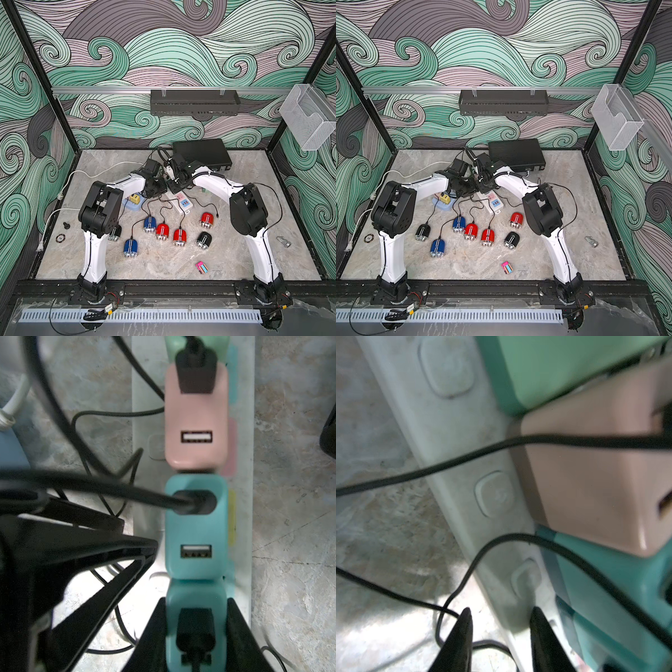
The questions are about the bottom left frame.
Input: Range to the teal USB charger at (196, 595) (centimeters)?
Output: 7.4 cm
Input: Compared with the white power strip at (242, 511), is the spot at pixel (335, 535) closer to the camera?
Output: nope
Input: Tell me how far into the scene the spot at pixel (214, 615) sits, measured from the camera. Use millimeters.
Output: 73 mm
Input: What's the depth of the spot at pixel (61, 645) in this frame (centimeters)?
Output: 7.9 cm
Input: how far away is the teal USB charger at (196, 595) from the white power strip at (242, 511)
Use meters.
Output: 0.062 m
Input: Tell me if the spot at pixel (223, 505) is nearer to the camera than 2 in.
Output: nope
